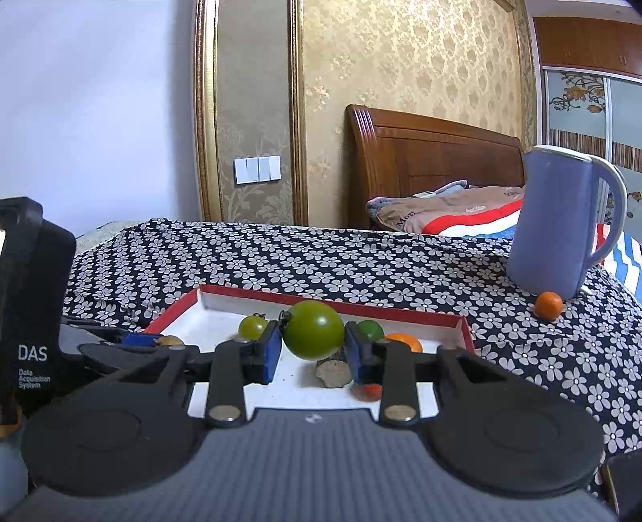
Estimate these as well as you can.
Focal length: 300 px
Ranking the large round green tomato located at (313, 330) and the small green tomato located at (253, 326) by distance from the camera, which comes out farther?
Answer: the small green tomato
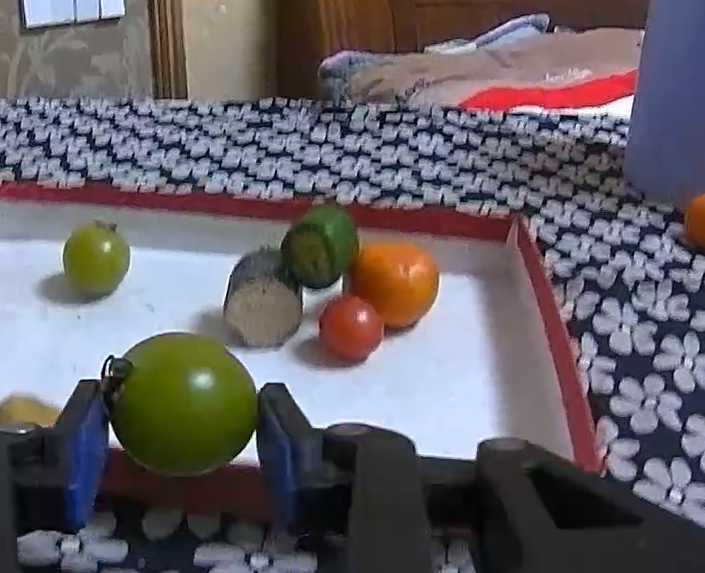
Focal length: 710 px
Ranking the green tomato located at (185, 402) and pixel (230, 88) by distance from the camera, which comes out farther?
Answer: pixel (230, 88)
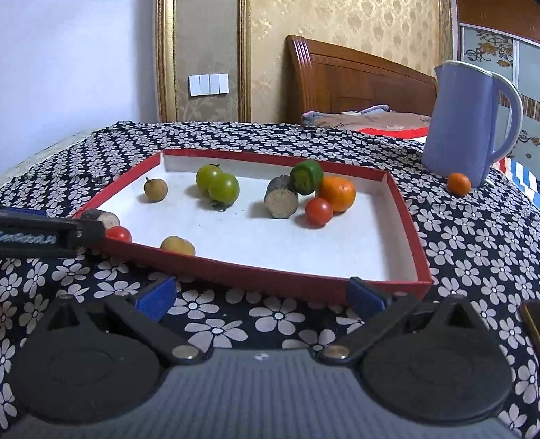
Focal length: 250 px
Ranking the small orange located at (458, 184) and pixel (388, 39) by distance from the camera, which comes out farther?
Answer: pixel (388, 39)
